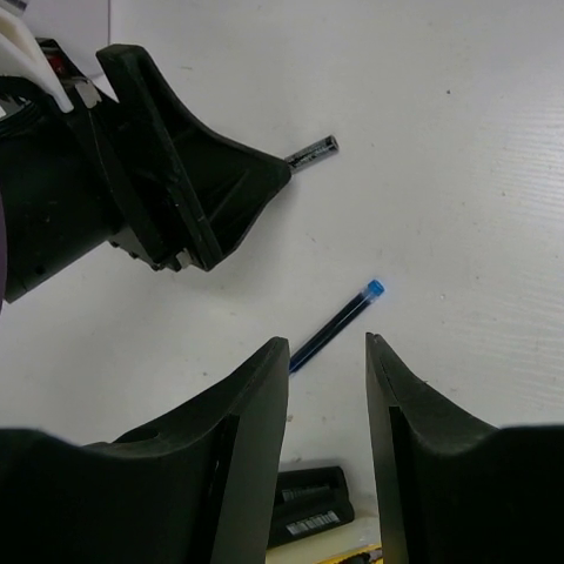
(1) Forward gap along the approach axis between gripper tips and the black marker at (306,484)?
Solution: 0.7 centimeters
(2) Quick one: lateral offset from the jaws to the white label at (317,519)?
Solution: Left 0.9 centimeters
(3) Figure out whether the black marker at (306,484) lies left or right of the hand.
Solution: Left
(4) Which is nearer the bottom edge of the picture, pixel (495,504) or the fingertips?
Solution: Pixel (495,504)
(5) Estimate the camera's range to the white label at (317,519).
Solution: 26.5 centimeters
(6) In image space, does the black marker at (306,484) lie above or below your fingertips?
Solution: Below
